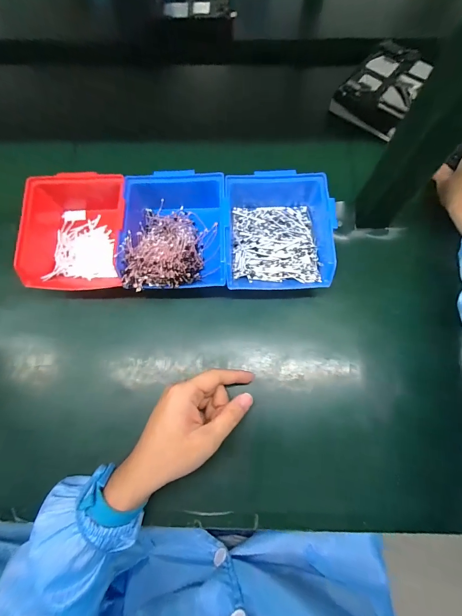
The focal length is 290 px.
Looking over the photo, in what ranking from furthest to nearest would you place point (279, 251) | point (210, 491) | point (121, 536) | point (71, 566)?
1. point (279, 251)
2. point (210, 491)
3. point (121, 536)
4. point (71, 566)

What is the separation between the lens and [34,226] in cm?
35.2

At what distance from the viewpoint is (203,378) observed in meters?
0.299

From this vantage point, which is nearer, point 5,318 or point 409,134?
point 409,134

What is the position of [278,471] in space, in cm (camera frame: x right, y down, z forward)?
(5.4, 18.9, 33.5)

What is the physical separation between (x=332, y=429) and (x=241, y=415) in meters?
0.122

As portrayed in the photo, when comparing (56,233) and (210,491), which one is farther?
(56,233)

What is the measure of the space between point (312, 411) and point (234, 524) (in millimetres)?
146

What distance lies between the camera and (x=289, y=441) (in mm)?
343

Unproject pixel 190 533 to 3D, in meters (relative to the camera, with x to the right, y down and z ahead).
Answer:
(-0.057, 0.312, 0.402)

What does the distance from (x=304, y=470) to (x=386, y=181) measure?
1.094 feet

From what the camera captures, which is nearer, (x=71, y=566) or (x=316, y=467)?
(x=71, y=566)

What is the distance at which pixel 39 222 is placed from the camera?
360mm

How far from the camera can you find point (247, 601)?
0.967 feet

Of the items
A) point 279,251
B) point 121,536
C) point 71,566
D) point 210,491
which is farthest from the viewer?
point 279,251

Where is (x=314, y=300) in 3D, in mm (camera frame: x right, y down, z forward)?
(109, -10, 379)

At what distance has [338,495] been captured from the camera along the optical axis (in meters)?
0.321

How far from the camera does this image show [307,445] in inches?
13.44

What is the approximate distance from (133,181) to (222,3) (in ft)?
1.424

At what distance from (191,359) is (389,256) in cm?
29.3

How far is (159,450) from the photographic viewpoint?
0.867 feet

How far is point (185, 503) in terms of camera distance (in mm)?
307

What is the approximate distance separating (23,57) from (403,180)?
2.901ft
